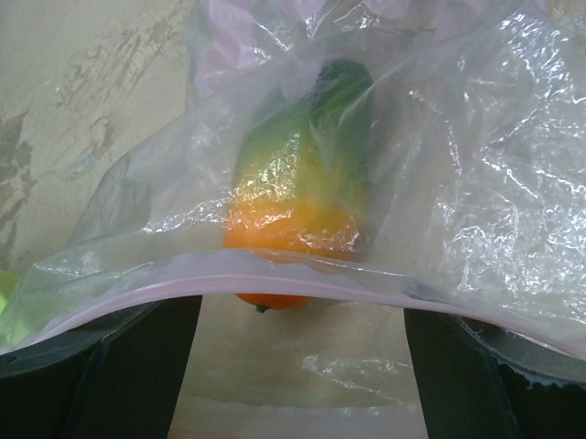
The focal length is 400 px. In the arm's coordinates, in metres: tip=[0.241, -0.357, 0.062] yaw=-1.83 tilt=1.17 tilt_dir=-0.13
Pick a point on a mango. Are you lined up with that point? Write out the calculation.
Mango: at (302, 192)
Where the gripper would land if lowered straight down: (333, 301)
Offset right in the image ≈ -0.001 m
Offset up in the image ≈ 0.037 m
Image right, in the arm's axes = (cos(yaw), sin(yaw)) = (cos(-1.83), sin(-1.83)) = (-0.256, -0.967)
Image up, in the arm's axes = (-sin(yaw), cos(yaw)) = (0.967, -0.256)
Move = offset right * image right + offset up * image up = -0.001 * (-0.256, -0.967) + 0.037 * (0.967, -0.256) = (0.036, -0.009) m
Goal = tip + move = (0.241, -0.357) + (0.036, -0.009) = (0.277, -0.366) m
Distance to move = sqrt(0.036^2 + (-0.009)^2) = 0.037 m
Lined up (within 0.02 m)? 0.037 >= 0.02, so no
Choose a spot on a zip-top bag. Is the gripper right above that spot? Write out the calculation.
Zip-top bag: at (513, 201)
Where the gripper would land if lowered straight down: (333, 301)
Offset right in the image ≈ 0.085 m
Offset up in the image ≈ 0.041 m
Image right, in the arm's axes = (cos(yaw), sin(yaw)) = (cos(-1.83), sin(-1.83)) = (-0.256, -0.967)
Image up, in the arm's axes = (-sin(yaw), cos(yaw)) = (0.967, -0.256)
Move = offset right * image right + offset up * image up = 0.085 * (-0.256, -0.967) + 0.041 * (0.967, -0.256) = (0.018, -0.093) m
Goal = tip + move = (0.241, -0.357) + (0.018, -0.093) = (0.259, -0.450) m
Distance to move = sqrt(0.018^2 + (-0.093)^2) = 0.095 m
Lined up (within 0.02 m)? 0.095 >= 0.02, so no
